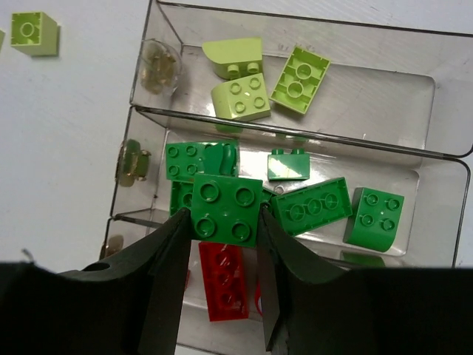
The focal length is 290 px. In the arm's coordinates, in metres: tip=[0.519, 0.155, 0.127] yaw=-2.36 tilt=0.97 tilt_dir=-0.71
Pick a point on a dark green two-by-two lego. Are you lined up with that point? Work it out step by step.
Dark green two-by-two lego: pixel (225, 211)
Where the gripper would land, going straight down: (224, 213)
Error right in the picture ≈ 0.003 m
Error up in the picture ≈ 0.001 m
Picture right, in the arm's axes = (cos(yaw), sin(yaw)) = (cos(-2.36), sin(-2.36)) = (-0.710, -0.704)
Picture up, in the arm's axes = (-sin(yaw), cos(yaw)) = (0.704, -0.710)
Move = error right · picture right + error up · picture up = 0.003 · (-0.710, -0.704) + 0.001 · (0.704, -0.710) = (-0.001, -0.003) m
Goal = tip + move = (0.519, 0.155) + (-0.001, -0.003) = (0.518, 0.152) m
Distance to move = √((-0.001)² + (-0.003)²) = 0.003 m
Lined up (within 0.02 m)? 0.003 < 0.02, so yes
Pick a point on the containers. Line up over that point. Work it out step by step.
Containers: pixel (443, 159)
Where the gripper would land, going straight down: (224, 213)
Error right in the picture ≈ 0.132 m
Error up in the picture ≈ 0.034 m
Picture right, in the arm's axes = (cos(yaw), sin(yaw)) = (cos(-2.36), sin(-2.36)) = (-0.710, -0.704)
Picture up, in the arm's axes = (-sin(yaw), cos(yaw)) = (0.704, -0.710)
Move = error right · picture right + error up · picture up = 0.132 · (-0.710, -0.704) + 0.034 · (0.704, -0.710) = (-0.070, -0.117) m
Goal = tip + move = (0.519, 0.155) + (-0.070, -0.117) = (0.449, 0.038) m
Distance to move = √((-0.070)² + (-0.117)²) = 0.136 m
Lined up before moving (within 0.02 m)? 0.136 ≥ 0.02, so no
